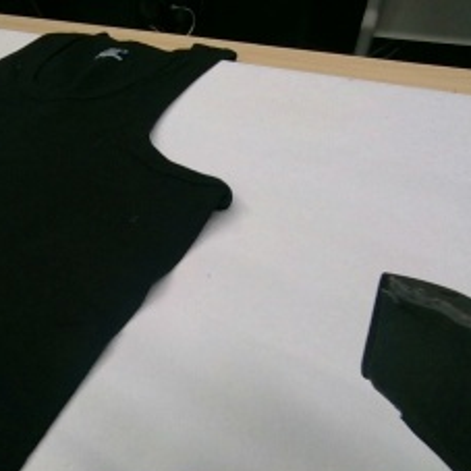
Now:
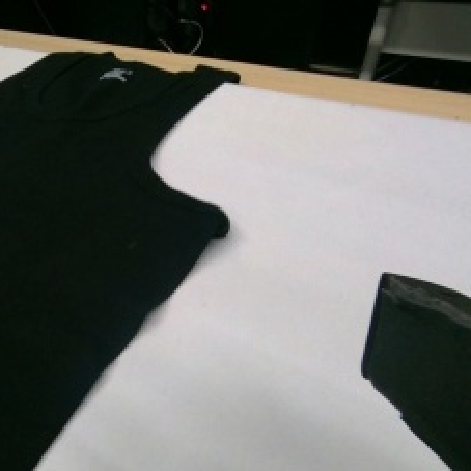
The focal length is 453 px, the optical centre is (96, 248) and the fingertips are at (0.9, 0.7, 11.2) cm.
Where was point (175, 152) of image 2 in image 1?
[174, 128]
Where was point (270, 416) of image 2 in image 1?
[269, 406]
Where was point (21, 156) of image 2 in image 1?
[18, 135]
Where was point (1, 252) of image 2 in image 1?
out of view
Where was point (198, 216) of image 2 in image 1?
[200, 190]
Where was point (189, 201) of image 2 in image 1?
[190, 175]
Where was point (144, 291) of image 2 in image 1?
[147, 264]
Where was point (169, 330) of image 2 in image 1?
[173, 303]
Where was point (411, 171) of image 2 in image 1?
[411, 142]
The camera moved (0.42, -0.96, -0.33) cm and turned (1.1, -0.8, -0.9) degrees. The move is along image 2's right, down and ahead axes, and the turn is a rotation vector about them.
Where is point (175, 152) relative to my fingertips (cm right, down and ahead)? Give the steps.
Same point in image 1: (174, 128)
Lens distortion: small
Without the rotation = (174, 128) rotated by (-1.1, 0.8, 0.9) degrees = (182, 138)
Shift in y = 138 - 152 = -14 px
Pixels from centre = 138 - 248 = -110 px
Depth = (focal length * move down - pixels from centre * move ahead) / shift = (453 * (-0.96) - (-110) * (-0.33)) / (-14) = (-434.88 - 36.3) / (-14) = -471.18 / (-14) = 33.7 cm
Right of the camera = (x - centre x) * depth / focal length = (175 - 96) * 33.7 / 453 = 5.9 cm
Down from the camera = (y - centre y) * depth / focal length = (152 - 248) * 33.7 / 453 = -7.1 cm
Offset = (right, down, depth) - fingertips = (5.9, -7.1, 33.7) - (0.9, 0.7, 11.2) = (5.0, -7.8, 22.5) cm
Between the fingers? no
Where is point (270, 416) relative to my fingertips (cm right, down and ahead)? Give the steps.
Same point in image 1: (269, 406)
Lens distortion: small
Without the rotation = (269, 406) rotated by (-1.1, 0.8, 0.9) degrees = (275, 420)
Shift in x = 275 - 270 = 5 px, too small to triangulate
Depth: about 18.2 cm
Right of the camera = (x - centre x) * depth / focal length = (270 - 96) * 18.2 / 453 = 7.0 cm
Down from the camera = (y - centre y) * depth / focal length = (416 - 248) * 18.2 / 453 = 6.7 cm
Offset = (right, down, depth) - fingertips = (7.0, 6.7, 18.2) - (0.9, 0.7, 11.2) = (6.1, 6.0, 7.0) cm
Between the fingers? no
